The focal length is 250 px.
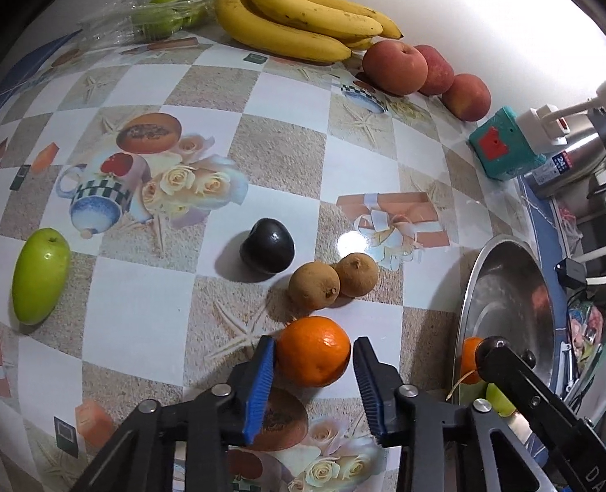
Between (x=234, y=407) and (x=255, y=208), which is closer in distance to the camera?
(x=234, y=407)

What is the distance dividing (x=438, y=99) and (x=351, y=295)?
13.72 inches

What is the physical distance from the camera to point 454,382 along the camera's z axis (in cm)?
12.0

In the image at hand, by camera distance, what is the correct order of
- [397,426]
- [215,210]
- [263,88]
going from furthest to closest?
[263,88] → [215,210] → [397,426]

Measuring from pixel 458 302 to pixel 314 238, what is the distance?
134 millimetres

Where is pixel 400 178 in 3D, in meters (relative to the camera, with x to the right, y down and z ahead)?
(0.081, -0.058, 0.196)

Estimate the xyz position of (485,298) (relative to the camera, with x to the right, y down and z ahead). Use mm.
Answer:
(173, 45, 190)

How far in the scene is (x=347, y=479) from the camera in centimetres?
10.8

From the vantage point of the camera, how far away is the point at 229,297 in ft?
0.427

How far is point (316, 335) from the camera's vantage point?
10.7 cm

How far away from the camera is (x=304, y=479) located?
102mm

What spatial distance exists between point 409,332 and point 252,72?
0.251 meters

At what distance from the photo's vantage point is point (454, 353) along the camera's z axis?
126 mm

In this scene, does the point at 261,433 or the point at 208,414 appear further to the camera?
the point at 261,433

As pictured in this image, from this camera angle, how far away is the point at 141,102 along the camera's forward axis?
0.492 feet

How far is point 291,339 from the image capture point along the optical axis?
0.354ft

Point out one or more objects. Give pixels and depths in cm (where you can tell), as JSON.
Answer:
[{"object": "orange", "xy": [312, 351], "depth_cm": 10.3}, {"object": "green mango", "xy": [40, 274]}]

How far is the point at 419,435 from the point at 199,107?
0.224m
